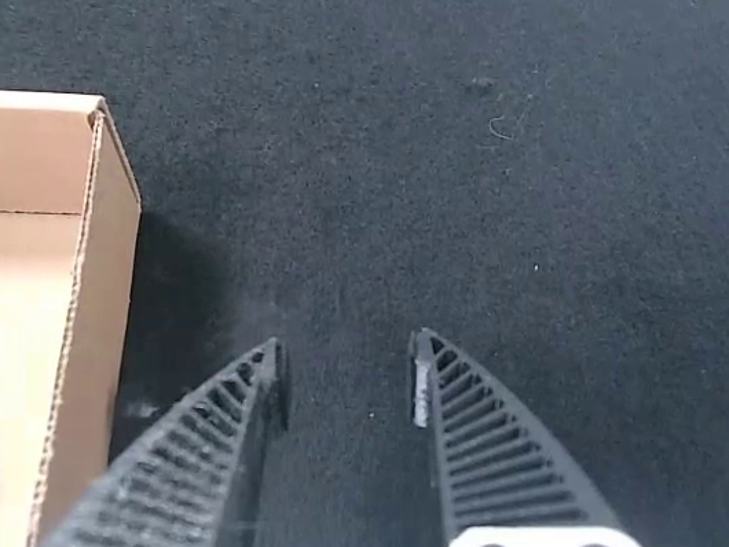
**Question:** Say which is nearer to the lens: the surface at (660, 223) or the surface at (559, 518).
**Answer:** surface at (559, 518)

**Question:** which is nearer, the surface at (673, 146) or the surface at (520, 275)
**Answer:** surface at (520, 275)

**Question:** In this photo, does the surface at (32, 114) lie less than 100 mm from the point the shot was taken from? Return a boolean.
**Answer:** False

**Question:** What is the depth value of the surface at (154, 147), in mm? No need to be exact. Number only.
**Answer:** 224

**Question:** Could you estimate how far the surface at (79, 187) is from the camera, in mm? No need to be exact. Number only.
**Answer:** 194

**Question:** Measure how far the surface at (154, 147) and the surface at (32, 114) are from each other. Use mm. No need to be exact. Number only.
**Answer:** 60

